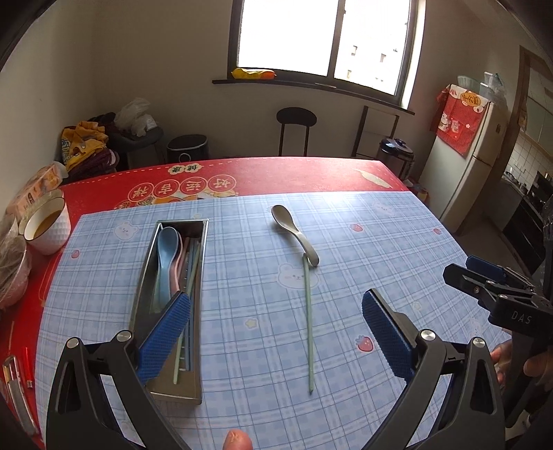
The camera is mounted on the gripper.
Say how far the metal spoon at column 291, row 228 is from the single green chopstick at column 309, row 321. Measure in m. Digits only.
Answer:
0.179
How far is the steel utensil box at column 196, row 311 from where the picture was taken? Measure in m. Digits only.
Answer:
0.232
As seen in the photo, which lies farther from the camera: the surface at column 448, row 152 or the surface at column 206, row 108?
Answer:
surface at column 448, row 152
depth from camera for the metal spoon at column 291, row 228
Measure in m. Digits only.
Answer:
0.396
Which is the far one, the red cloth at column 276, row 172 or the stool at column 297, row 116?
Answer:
stool
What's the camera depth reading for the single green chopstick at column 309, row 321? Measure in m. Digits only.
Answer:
0.274
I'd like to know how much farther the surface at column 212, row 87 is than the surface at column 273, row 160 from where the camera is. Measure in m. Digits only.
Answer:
0.347
